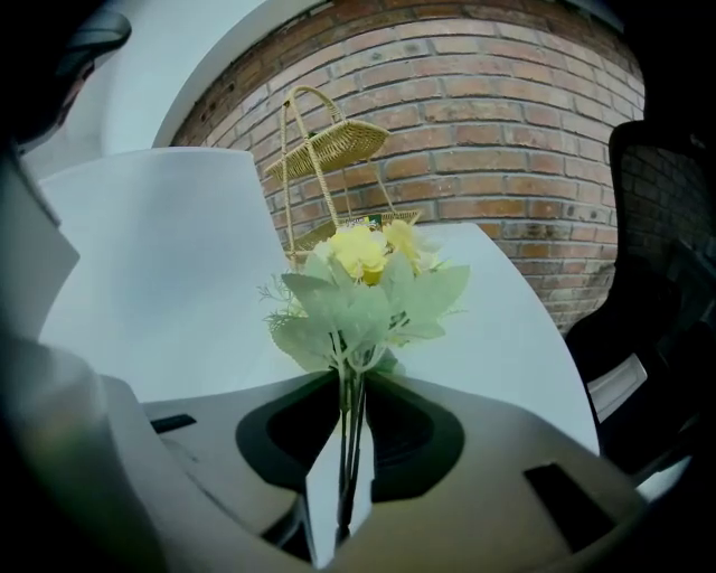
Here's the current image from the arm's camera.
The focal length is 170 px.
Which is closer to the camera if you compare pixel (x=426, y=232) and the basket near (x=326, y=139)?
Comparing pixel (x=426, y=232) and the basket near (x=326, y=139), the smaller distance from the camera belongs to the basket near (x=326, y=139).
